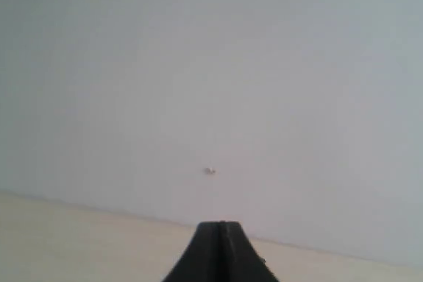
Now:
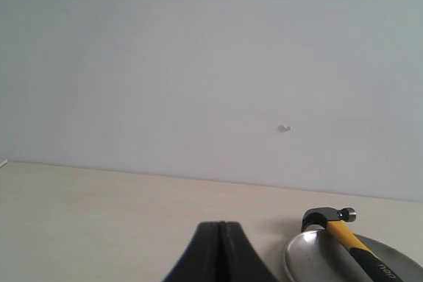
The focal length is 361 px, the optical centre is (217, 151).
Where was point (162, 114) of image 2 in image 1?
[88, 151]
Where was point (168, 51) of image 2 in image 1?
[101, 91]
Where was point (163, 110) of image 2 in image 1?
[90, 147]
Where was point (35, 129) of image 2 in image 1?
out of view
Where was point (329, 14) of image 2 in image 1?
[259, 80]
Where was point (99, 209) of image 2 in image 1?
[3, 249]
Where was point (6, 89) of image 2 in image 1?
out of view
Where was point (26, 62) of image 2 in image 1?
out of view
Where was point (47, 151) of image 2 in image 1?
out of view
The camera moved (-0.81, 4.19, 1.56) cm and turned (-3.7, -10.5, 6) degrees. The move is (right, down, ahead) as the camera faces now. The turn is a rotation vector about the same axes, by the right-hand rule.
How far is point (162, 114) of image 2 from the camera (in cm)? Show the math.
In image 1: (88, 151)
Lens distortion: small
Without the rotation = (88, 151) rotated by (3.7, 10.5, -6) degrees = (158, 138)
Shift in y = 138 - 114 = 24 px
Pixels from centre = 138 - 151 = -13 px
Depth = (focal length · move down - pixels from centre · move ahead) / shift = (361 · 4.19 - (-13) · 1.56) / 24 = (1512.59 - (-20.28)) / 24 = 1532.87 / 24 = 63.9 cm
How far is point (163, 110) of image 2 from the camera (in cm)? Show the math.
In image 1: (90, 147)
Lens distortion: small
Without the rotation = (90, 147) rotated by (3.7, 10.5, -6) degrees = (159, 134)
Shift in y = 134 - 110 = 24 px
Pixels from centre = 134 - 151 = -17 px
Depth = (focal length · move down - pixels from centre · move ahead) / shift = (361 · 4.19 - (-17) · 1.56) / 24 = (1512.59 - (-26.52)) / 24 = 1539.11 / 24 = 64.1 cm
